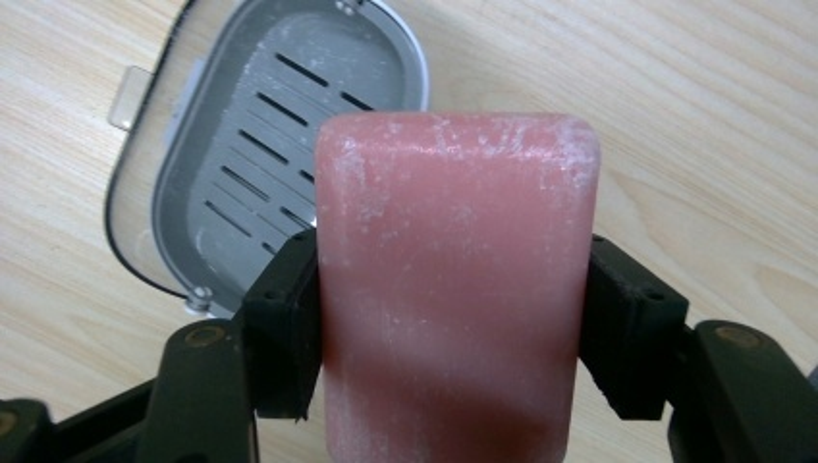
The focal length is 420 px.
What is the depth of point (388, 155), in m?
0.071
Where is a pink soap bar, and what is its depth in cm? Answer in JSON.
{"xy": [458, 191], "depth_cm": 7.2}
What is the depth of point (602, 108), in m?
0.185
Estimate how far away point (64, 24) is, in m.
0.183
